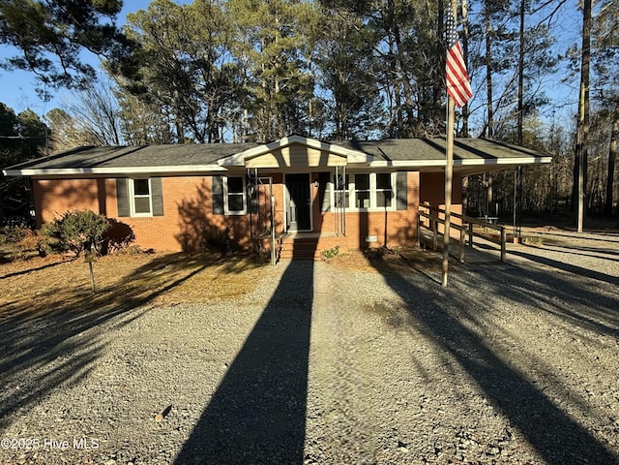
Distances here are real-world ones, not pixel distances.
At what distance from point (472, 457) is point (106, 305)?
5.54m

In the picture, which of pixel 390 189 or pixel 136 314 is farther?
pixel 390 189

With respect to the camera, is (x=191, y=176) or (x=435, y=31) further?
(x=435, y=31)

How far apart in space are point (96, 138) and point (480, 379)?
26881mm

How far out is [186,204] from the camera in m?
10.6

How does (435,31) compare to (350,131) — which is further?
(350,131)

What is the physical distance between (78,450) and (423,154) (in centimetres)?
1057

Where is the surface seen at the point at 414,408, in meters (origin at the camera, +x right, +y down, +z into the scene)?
(0.83, 1.39, 2.62)

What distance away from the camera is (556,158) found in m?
26.5

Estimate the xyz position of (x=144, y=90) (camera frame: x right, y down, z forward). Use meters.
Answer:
(-5.66, -4.86, 11.35)

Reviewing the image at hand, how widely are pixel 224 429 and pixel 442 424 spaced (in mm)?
1593

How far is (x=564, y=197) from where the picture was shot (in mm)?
28625

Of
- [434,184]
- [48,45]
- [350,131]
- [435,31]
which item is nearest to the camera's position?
[48,45]

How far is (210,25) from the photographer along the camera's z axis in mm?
19328

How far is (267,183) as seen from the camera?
422 inches

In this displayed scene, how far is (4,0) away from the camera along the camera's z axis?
8414 millimetres

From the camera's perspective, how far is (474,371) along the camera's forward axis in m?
3.17

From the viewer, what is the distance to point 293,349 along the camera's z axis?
12.3 ft

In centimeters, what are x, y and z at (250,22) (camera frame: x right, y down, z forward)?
(-338, -1191, 1881)

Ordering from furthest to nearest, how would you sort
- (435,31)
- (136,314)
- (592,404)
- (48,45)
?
(435,31), (48,45), (136,314), (592,404)

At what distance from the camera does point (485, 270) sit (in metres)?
7.52

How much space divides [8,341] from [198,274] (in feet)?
12.4

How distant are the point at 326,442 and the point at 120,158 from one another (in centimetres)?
1142
